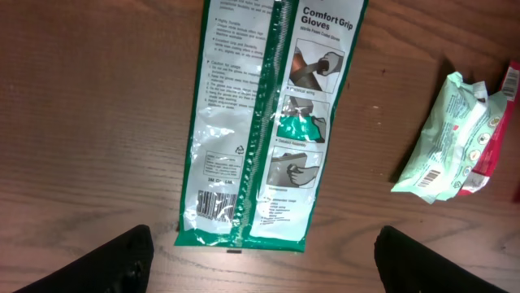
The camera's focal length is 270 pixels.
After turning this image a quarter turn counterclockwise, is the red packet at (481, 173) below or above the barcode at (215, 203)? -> Above
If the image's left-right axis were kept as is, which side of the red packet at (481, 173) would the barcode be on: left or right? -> Left
